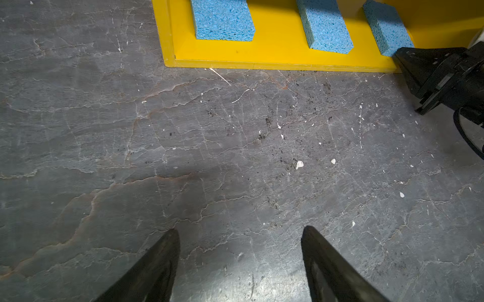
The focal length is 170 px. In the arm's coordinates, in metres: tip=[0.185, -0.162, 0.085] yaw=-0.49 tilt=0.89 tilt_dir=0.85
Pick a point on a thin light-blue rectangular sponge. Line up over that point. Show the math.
Thin light-blue rectangular sponge: pixel (326, 33)
Going straight down, the gripper lands at: (220, 231)
Offset right in the picture ~ 0.147 m
Offset up in the picture ~ 0.258 m
Picture right, in the arm's axes = (cos(yaw), sin(yaw)) = (cos(-0.49), sin(-0.49)) = (0.882, -0.471)
Picture up, in the arm's axes = (-sin(yaw), cos(yaw)) = (0.471, 0.882)
Move = offset right * picture right + offset up * picture up = 0.147 * (0.882, -0.471) + 0.258 * (0.471, 0.882) = (0.251, 0.158) m
Target = tip + move = (0.185, -0.162) + (0.251, 0.158) = (0.436, -0.004) m
Length of the move = sqrt(0.251**2 + 0.158**2) = 0.297 m
Lined up to begin with (within 0.02 m)? 0.297 >= 0.02, so no
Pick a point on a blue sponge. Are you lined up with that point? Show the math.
Blue sponge: pixel (222, 19)
Going straight down, the gripper lands at: (220, 231)
Offset right in the picture ~ -0.014 m
Offset up in the picture ~ 0.226 m
Picture right, in the arm's axes = (cos(yaw), sin(yaw)) = (cos(-0.49), sin(-0.49)) = (0.882, -0.471)
Picture up, in the arm's axes = (-sin(yaw), cos(yaw)) = (0.471, 0.882)
Move = offset right * picture right + offset up * picture up = -0.014 * (0.882, -0.471) + 0.226 * (0.471, 0.882) = (0.094, 0.206) m
Target = tip + move = (0.185, -0.162) + (0.094, 0.206) = (0.279, 0.044) m
Length of the move = sqrt(0.094**2 + 0.206**2) = 0.226 m
Lined up (within 0.02 m)? 0.226 >= 0.02, so no
